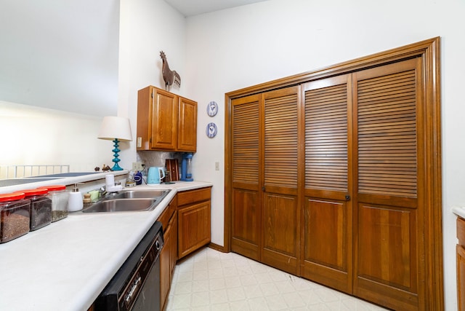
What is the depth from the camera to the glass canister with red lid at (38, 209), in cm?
86.9
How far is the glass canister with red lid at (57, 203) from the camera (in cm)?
105.9
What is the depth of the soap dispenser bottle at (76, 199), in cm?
117.4
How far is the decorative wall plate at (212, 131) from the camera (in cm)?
249.4
